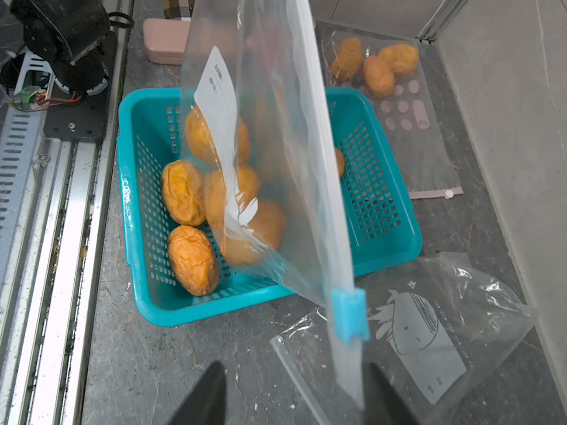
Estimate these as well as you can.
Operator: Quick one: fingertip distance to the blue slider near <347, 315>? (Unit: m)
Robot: 0.036 metres
